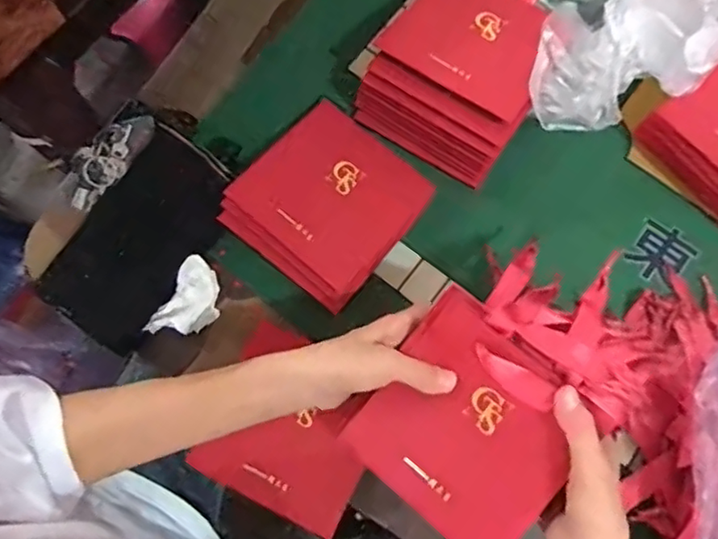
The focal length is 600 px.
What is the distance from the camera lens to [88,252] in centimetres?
56.4

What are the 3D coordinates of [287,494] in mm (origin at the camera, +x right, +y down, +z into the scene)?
(-61, 190, 510)

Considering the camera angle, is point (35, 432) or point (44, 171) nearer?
point (35, 432)

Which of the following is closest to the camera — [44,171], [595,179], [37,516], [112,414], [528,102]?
[37,516]

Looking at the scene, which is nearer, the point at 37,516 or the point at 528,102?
the point at 37,516

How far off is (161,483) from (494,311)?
16.41 inches

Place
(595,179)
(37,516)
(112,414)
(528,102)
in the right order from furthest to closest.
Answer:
(595,179) → (528,102) → (112,414) → (37,516)

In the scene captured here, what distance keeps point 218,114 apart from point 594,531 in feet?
1.531

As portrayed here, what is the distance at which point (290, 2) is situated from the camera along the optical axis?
0.625 metres

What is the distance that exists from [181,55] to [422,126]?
268 millimetres

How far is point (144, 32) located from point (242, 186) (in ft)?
2.307

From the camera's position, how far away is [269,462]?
51.3 cm

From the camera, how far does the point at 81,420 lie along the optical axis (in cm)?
41.8

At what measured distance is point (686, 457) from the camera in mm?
478

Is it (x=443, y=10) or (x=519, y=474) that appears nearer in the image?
(x=519, y=474)

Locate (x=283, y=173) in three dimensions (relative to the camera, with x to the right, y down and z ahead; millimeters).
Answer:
(-69, -87, 542)

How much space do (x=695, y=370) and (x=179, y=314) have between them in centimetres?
44.5

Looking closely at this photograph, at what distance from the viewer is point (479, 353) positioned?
43.2 cm

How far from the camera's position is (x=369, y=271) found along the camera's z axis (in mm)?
545

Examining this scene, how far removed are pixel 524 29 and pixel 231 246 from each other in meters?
0.334

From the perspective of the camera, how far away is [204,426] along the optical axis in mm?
436

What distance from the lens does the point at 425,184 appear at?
0.564m

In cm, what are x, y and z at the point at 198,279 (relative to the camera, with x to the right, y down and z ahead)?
(-14.5, 0.9, 54.0)
